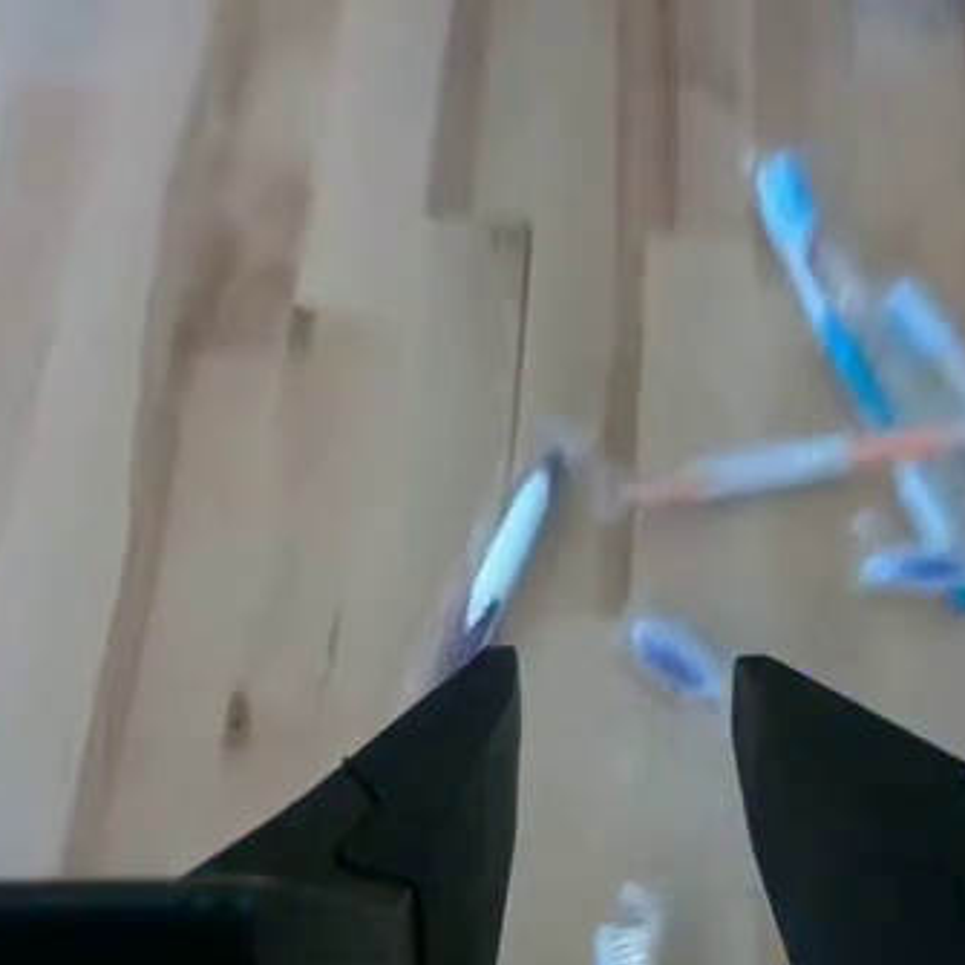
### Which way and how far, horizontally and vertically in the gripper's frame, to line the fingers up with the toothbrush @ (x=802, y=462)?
8.1 cm to the right, then 3.7 cm down

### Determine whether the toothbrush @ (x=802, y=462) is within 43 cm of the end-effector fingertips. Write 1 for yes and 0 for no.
1

